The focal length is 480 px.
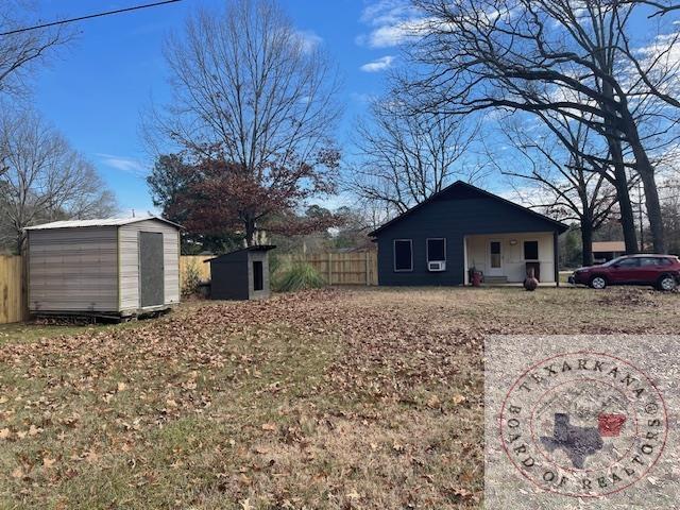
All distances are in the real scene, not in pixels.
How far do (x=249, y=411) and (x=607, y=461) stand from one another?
2900mm

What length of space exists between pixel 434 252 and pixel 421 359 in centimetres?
1600

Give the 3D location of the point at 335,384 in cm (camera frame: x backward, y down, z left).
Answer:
(-528, 141, 5)

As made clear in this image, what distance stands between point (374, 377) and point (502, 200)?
667 inches

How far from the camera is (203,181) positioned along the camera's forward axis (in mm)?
21000

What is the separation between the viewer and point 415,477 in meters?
3.12

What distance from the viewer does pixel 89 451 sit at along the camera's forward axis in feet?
11.9

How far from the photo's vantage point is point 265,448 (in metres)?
3.61

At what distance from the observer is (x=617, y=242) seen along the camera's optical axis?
187 feet

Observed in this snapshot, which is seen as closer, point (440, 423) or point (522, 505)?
point (522, 505)

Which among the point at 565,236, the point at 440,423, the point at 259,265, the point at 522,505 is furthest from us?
the point at 565,236

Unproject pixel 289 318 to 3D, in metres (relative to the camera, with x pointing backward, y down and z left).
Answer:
(-10.30, 1.35, 1.08)

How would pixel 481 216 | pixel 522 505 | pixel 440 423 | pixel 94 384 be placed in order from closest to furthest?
pixel 522 505
pixel 440 423
pixel 94 384
pixel 481 216

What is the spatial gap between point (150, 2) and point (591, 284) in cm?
1696

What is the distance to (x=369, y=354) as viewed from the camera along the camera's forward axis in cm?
664

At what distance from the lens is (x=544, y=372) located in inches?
106

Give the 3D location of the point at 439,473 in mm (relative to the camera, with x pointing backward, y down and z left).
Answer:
(-3158, 1429, -650)

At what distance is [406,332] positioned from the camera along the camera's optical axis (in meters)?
8.34

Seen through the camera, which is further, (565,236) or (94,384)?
(565,236)

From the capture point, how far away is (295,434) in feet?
12.7

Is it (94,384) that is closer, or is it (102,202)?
(94,384)

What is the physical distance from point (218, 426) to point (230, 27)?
2169cm

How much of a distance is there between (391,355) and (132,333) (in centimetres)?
508
